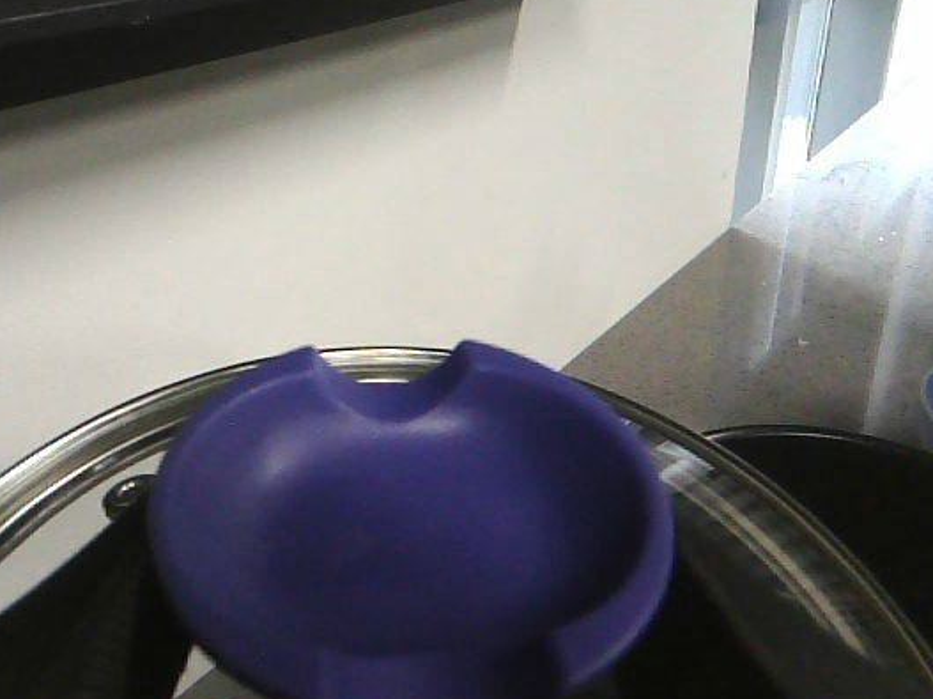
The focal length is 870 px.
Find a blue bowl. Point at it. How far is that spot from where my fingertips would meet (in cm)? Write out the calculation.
Where the fingertips would meet: pixel (407, 540), depth ~ 11.6 cm
Blue bowl: pixel (422, 556), depth ~ 10.1 cm
Ahead = object depth - fingertip depth = 10.1 - 11.6 = -1.5 cm
Right of the fingertips ~ 0.2 cm
Down from the fingertips ~ -0.2 cm
Total distance = sqrt(ahead**2 + right**2 + down**2) = sqrt((-1.5)**2 + 0.2**2 + (-0.2)**2) = 1.5 cm
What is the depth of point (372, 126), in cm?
43.2
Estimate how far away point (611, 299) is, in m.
0.713
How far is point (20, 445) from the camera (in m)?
0.322
